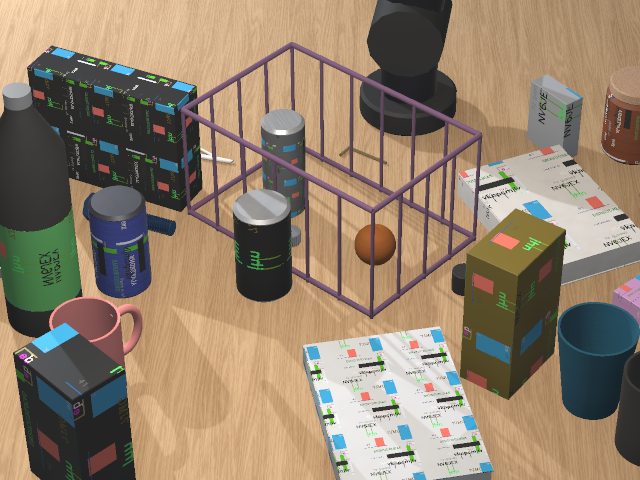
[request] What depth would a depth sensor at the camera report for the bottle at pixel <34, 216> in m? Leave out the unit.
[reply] 2.0
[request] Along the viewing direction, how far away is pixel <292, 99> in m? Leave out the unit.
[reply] 2.3
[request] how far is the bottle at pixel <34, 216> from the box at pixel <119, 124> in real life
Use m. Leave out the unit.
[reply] 0.3
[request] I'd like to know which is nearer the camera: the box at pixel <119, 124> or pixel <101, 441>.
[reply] pixel <101, 441>
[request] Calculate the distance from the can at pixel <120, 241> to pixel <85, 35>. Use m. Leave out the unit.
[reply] 0.6
